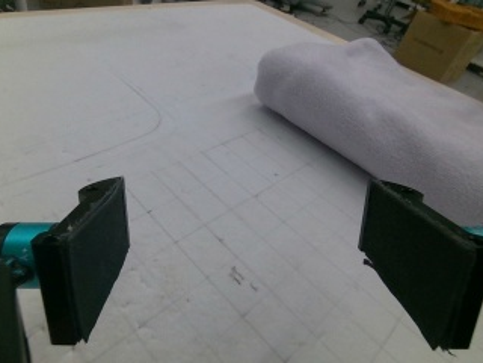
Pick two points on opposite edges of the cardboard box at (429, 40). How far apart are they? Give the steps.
Real span ≈ 47.2 cm
Opposite edges: (408, 30), (470, 61)
Span in pixels = √((470 − 408)² + (61 − 30)²) = 69 px
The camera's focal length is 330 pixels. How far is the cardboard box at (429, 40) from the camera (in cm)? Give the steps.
Depth = focal length × real span / span in pixels = 330 × 47.2 / 69 = 225.7 cm
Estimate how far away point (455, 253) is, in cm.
6.6
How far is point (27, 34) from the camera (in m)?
0.305
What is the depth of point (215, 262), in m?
0.158
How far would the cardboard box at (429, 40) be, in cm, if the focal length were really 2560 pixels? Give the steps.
Depth = focal length × real span / span in pixels = 2560 × 47.2 / 69 = 1751.2 cm
